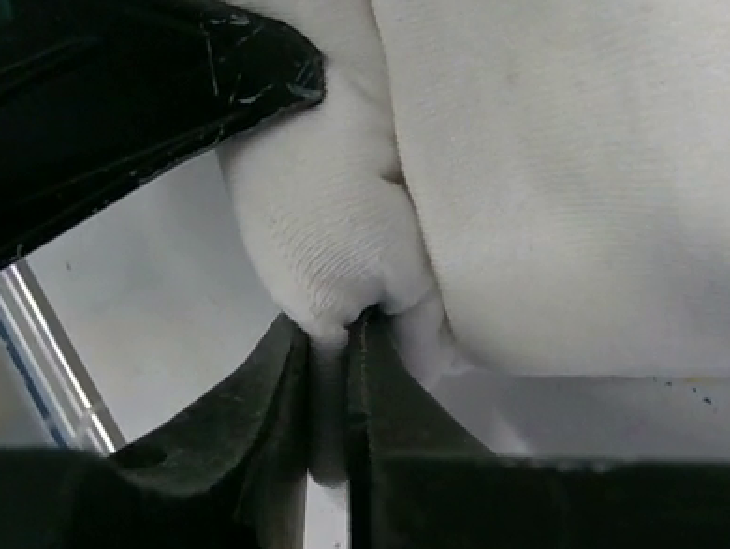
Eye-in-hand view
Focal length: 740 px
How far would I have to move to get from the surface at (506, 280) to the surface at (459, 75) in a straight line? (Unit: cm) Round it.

4 cm

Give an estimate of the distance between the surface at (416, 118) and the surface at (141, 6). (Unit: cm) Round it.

5 cm

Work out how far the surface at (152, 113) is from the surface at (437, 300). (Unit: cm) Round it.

6 cm

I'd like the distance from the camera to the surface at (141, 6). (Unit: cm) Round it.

11 cm

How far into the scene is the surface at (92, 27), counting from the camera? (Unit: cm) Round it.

11 cm

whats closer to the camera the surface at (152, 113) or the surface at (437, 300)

the surface at (152, 113)

